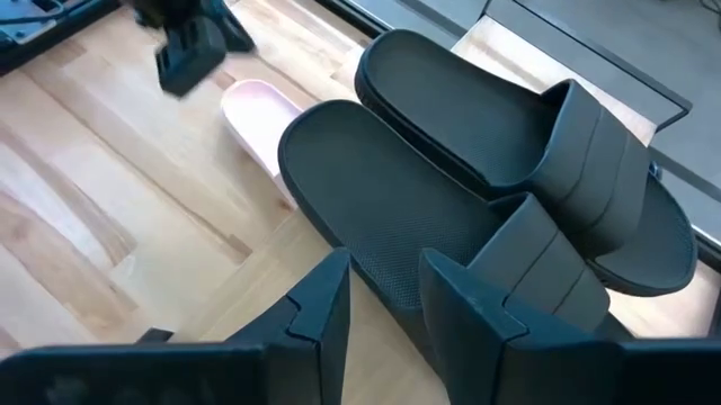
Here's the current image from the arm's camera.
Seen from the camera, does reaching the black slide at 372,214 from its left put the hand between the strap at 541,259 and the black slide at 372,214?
no
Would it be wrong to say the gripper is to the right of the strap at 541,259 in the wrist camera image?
yes
